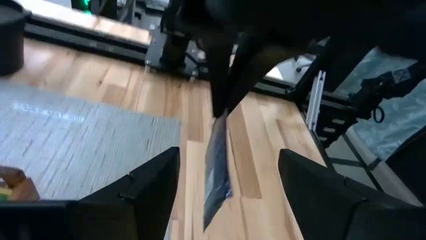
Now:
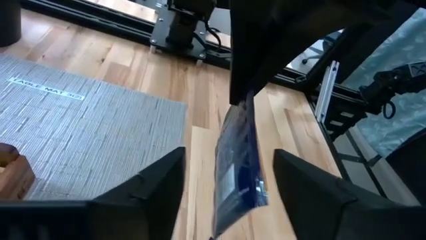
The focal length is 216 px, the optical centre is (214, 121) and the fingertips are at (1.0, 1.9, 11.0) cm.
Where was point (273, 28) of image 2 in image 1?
[240, 59]
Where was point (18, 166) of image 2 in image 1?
[24, 187]
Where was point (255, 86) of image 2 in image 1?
[230, 104]
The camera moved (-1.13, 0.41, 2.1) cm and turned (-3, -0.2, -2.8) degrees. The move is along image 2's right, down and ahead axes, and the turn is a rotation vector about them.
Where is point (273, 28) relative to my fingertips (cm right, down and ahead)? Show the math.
In image 1: (240, 59)
Lens distortion: small
Corrected for the turn = (240, 59) rotated by (3, 0.2, 2.8) degrees = (245, 48)
Disparity in x = 245 - 273 = -28 px
Pixels from centre = 245 - 214 = 31 px
Depth = (focal length * move right - pixels from centre * move ahead) / disparity = (216 * (-1.13) - 31 * 2.1) / (-28) = (-244.08 - 65.1) / (-28) = -309.18 / (-28) = 11.0 cm
Right of the camera = (x - centre x) * depth / focal length = (273 - 214) * 11.0 / 216 = 3.0 cm
Down from the camera = (y - centre y) * depth / focal length = (28 - 121) * 11.0 / 216 = -4.7 cm
Offset = (right, down, depth) - fingertips = (3.0, -4.7, 11.0) - (1.0, 1.9, 11.0) = (2.0, -6.6, 0.0) cm
If I closed now, would that point be between the fingertips? no
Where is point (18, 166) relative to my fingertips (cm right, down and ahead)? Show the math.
In image 1: (24, 187)
Lens distortion: small
Corrected for the turn = (24, 187) rotated by (3, 0.2, 2.8) degrees = (25, 166)
Disparity in x = 25 - 18 = 7 px, too small to triangulate
Depth by eye ~ 20.7 cm
Right of the camera ~ -19.1 cm
Down from the camera ~ 4.3 cm
Offset = (right, down, depth) - fingertips = (-19.1, 4.3, 20.7) - (1.0, 1.9, 11.0) = (-20.1, 2.4, 9.7) cm
If I closed now, would that point be between the fingertips? no
